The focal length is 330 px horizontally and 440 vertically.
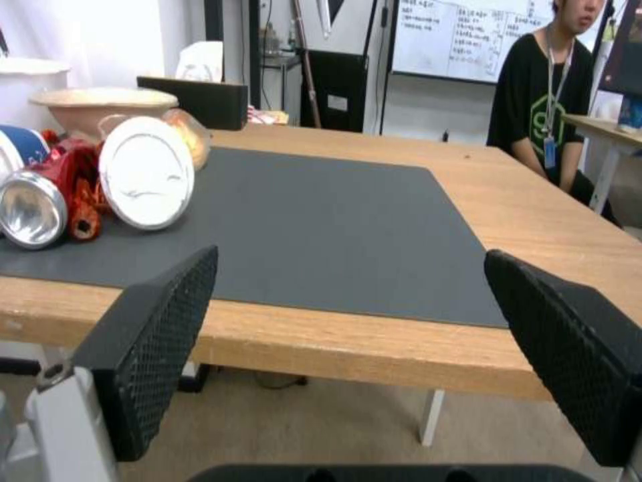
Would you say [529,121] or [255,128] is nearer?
[255,128]

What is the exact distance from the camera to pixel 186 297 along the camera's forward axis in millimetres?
88

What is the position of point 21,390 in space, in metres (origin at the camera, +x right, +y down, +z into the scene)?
(-1.036, 0.383, 1.087)

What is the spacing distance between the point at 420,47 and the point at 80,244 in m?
2.56

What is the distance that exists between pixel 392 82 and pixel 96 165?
2713 millimetres

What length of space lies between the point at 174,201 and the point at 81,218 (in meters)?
0.09

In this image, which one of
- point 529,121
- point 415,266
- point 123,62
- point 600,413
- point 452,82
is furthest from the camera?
point 452,82

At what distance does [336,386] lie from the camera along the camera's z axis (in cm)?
122.2

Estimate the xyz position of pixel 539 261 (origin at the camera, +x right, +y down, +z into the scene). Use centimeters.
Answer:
(23.6, 1.6, 34.9)

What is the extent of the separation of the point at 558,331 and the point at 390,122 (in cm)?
296.1

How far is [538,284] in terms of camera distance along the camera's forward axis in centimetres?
9.3

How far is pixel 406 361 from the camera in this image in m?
0.23

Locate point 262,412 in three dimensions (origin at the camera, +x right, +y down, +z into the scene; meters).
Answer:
(-0.209, 0.439, 1.106)

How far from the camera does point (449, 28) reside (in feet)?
7.77

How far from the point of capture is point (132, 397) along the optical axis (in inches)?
2.52

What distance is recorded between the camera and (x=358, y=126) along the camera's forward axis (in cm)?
277.0

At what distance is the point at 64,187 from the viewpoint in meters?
0.30

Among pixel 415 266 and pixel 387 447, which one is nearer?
pixel 415 266

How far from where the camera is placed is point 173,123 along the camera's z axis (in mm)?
472

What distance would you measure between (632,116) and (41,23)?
1.79 meters

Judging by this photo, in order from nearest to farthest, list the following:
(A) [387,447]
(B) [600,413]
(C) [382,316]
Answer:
(B) [600,413] → (C) [382,316] → (A) [387,447]

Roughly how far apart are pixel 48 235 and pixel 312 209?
275mm

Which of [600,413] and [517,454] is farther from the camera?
[517,454]
